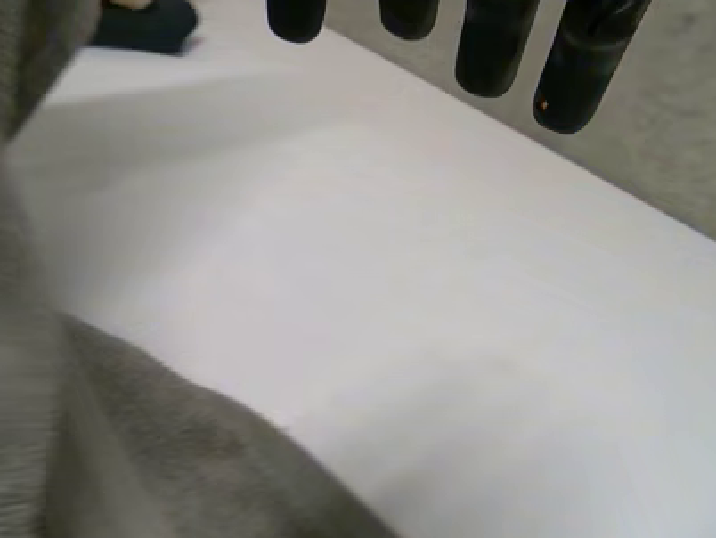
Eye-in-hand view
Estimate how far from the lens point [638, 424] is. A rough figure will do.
approximately 41 centimeters
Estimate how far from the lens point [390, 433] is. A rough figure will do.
approximately 34 centimeters
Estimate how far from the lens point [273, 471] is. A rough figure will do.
approximately 30 centimeters
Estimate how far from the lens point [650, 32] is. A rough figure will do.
approximately 66 centimeters
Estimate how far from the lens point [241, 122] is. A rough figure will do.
approximately 57 centimeters
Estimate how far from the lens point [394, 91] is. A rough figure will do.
approximately 74 centimeters
